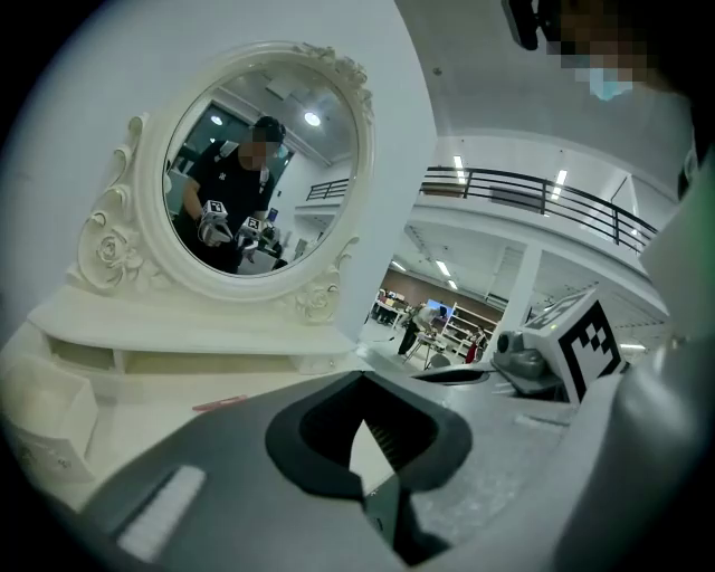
Q: What's the range from the camera to the point at (402,199), in millimetres? Answer in JSON.
A: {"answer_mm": 698}
Q: Give me the direct distance from the point at (460,231) to the point at (467,375). Measure in millimetres. Answer in JSON.
A: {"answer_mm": 2942}
Q: Need depth of the point at (467,375) from the camera. Measure in millimetres. Answer in JSON.
A: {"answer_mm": 136}
Q: Give me the direct distance from the point at (402,199) to the point at (378,383). Measure in millimetres. Answer in JSON.
A: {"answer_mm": 782}
